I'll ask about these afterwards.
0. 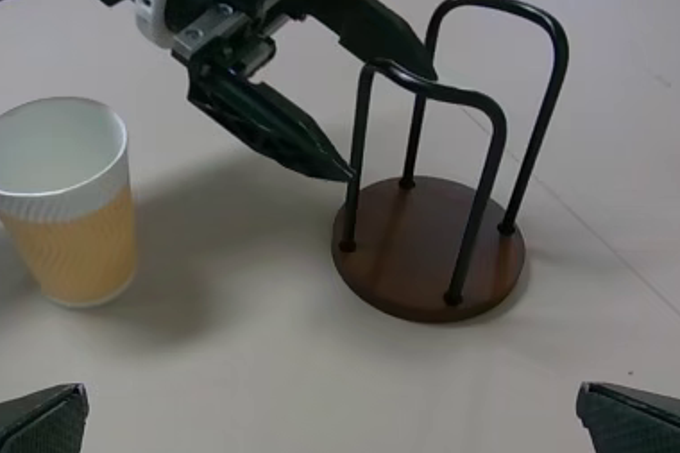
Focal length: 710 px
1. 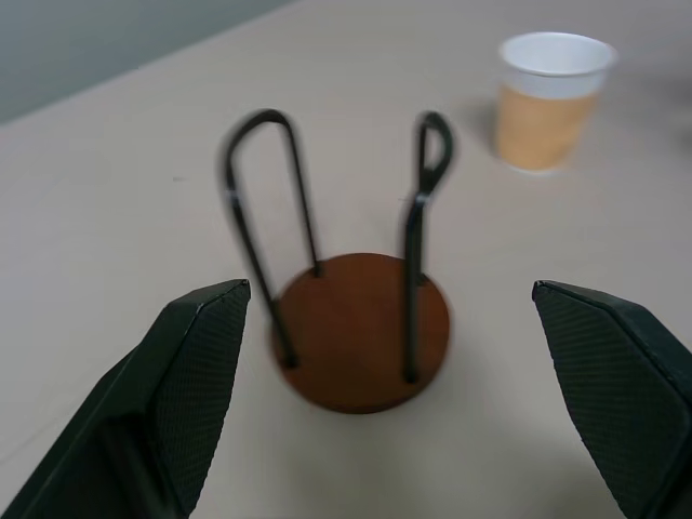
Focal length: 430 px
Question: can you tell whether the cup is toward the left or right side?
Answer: right

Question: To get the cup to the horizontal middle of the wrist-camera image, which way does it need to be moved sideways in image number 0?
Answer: right

